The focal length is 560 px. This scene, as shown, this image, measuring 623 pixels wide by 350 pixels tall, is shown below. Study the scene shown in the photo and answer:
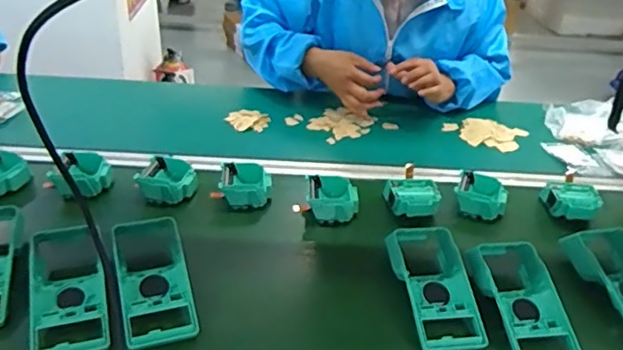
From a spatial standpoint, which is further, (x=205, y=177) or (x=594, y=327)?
(x=205, y=177)

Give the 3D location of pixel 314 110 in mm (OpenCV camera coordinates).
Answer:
(7, -135, 1177)

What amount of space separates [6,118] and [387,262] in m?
0.74

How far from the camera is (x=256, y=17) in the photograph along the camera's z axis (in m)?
1.22

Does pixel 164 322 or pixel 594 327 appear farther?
pixel 594 327

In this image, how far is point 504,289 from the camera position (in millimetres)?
764

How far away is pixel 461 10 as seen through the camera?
1144mm

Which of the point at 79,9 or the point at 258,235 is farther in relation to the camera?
the point at 79,9

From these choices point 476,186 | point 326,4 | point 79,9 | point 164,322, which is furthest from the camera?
point 79,9

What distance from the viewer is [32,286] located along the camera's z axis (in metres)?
0.66

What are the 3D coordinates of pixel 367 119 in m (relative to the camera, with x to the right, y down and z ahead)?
(0.114, -0.112, 1.143)

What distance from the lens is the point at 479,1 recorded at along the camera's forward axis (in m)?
1.15

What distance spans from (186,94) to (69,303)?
0.63m

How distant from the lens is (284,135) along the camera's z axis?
109.6 cm

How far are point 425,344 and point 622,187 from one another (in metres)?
0.57

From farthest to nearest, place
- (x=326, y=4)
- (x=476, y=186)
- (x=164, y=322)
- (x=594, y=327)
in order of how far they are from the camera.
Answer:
1. (x=326, y=4)
2. (x=476, y=186)
3. (x=594, y=327)
4. (x=164, y=322)

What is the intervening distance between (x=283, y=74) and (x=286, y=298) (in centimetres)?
55.6

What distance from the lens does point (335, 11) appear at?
1181 millimetres

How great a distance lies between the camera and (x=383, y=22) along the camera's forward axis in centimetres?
114.3

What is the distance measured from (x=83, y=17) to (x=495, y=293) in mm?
1611

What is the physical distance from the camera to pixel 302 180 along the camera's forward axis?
3.060ft

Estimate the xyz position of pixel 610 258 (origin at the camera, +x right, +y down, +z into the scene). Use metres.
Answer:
(0.431, 0.120, 0.814)

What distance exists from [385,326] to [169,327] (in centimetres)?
25.6
